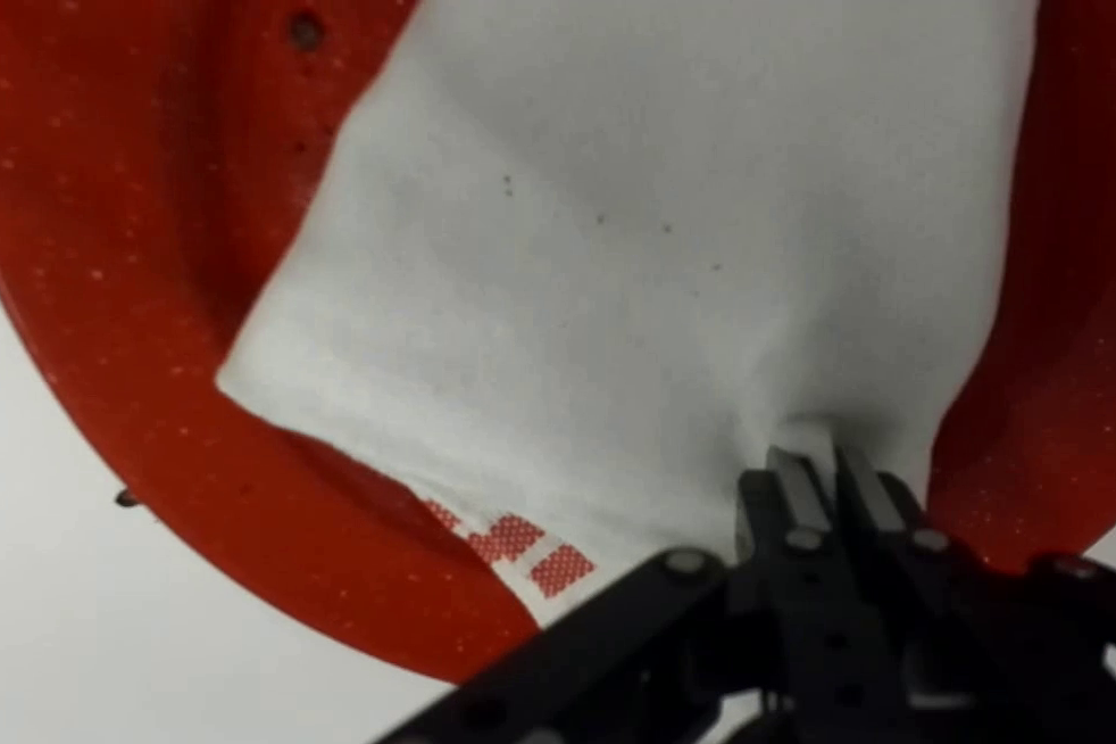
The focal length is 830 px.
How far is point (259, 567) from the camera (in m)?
0.211
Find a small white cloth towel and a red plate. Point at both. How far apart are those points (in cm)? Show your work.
Small white cloth towel: pixel (642, 269), depth ~ 17.2 cm
Red plate: pixel (142, 115), depth ~ 15.9 cm
Offset in the image plane ~ 9.8 cm
Depth offset = 17.2 - 15.9 = 1.3 cm
Total distance = sqrt(offset in the image plane**2 + depth offset**2) = sqrt(9.8**2 + 1.3**2) = 9.9 cm
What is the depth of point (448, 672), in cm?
23.3
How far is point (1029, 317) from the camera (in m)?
0.191
